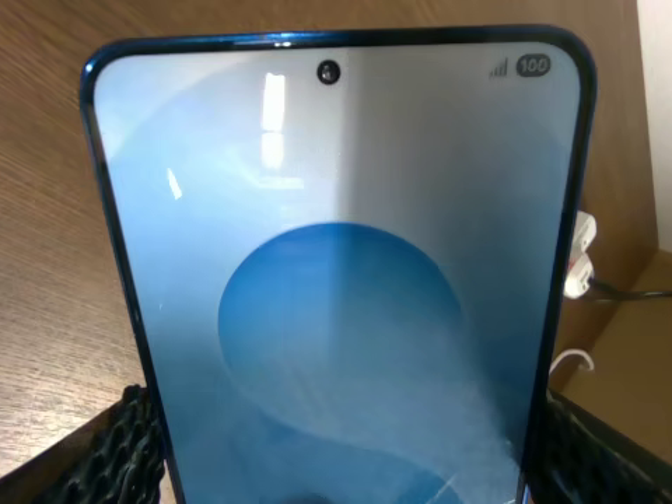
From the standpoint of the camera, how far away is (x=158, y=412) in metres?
0.091

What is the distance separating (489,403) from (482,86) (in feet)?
0.190

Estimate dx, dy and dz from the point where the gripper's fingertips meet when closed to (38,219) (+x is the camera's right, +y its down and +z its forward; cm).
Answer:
(-15.3, -5.1, 13.9)

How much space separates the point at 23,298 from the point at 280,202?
23.4 centimetres

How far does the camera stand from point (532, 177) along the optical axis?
7.1 centimetres

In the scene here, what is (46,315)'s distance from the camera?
0.256 metres

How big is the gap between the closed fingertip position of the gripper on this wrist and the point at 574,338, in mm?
845

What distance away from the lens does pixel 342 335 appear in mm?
83

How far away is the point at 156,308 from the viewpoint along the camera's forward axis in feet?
0.274

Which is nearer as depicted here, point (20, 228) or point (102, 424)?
point (102, 424)

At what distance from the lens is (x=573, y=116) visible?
0.067 m

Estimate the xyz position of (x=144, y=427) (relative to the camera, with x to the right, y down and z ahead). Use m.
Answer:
(-0.035, 0.033, 0.085)

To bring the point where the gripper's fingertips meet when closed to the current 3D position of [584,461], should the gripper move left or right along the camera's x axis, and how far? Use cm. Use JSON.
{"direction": "right", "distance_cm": 3.8}

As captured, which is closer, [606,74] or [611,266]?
[606,74]

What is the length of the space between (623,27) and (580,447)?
573mm

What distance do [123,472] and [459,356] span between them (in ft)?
0.204

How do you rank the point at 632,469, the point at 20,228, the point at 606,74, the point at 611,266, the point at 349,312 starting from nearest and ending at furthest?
1. the point at 632,469
2. the point at 349,312
3. the point at 20,228
4. the point at 606,74
5. the point at 611,266

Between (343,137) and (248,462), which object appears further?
(248,462)

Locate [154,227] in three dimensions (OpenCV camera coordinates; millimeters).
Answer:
(-31, -4, 78)

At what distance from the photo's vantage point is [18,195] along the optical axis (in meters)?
0.226

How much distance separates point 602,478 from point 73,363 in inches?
11.43

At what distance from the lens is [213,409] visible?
8.9 centimetres

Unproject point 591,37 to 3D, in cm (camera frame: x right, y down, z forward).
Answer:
(26.5, -22.3, 45.9)

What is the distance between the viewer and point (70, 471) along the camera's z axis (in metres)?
0.064

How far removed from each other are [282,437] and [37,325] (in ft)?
0.742

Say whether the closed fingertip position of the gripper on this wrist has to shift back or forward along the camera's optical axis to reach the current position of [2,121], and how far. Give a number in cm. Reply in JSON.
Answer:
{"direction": "forward", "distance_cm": 11.5}

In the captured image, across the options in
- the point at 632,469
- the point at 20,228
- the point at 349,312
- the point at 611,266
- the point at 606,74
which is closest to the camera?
the point at 632,469
